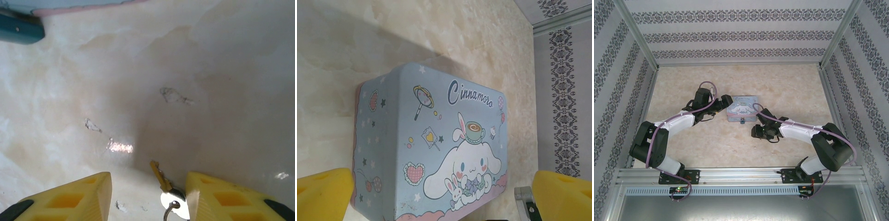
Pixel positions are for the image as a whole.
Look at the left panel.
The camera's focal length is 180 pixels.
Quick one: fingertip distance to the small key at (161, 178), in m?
0.009 metres

